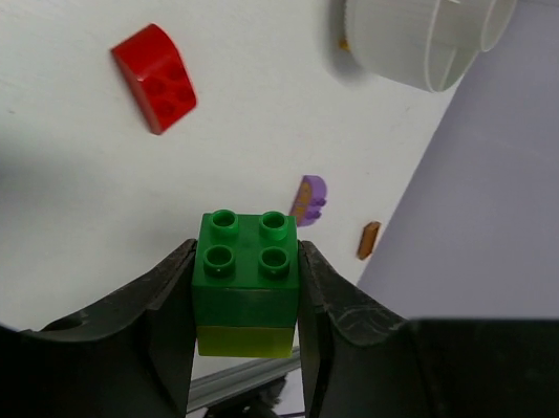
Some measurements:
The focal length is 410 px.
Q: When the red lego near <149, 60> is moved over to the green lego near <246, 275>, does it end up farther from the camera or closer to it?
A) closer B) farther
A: A
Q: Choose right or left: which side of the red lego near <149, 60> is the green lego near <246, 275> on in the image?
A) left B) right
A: B
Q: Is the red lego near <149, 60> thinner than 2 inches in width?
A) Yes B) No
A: A
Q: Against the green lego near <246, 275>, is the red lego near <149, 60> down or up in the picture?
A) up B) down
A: A
